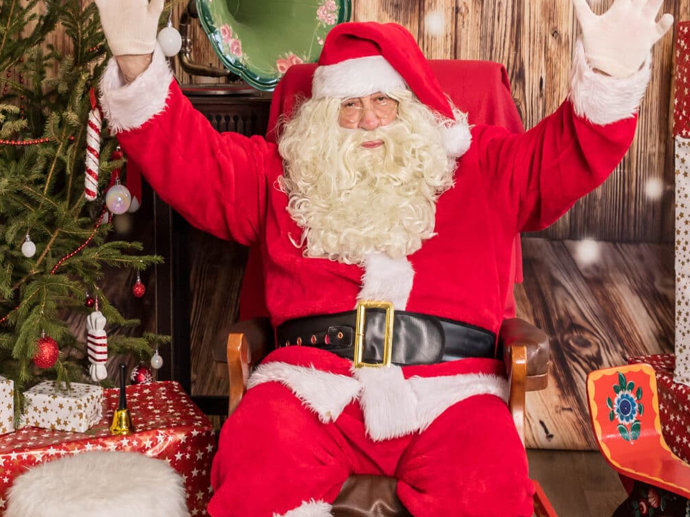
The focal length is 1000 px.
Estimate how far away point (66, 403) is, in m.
2.06
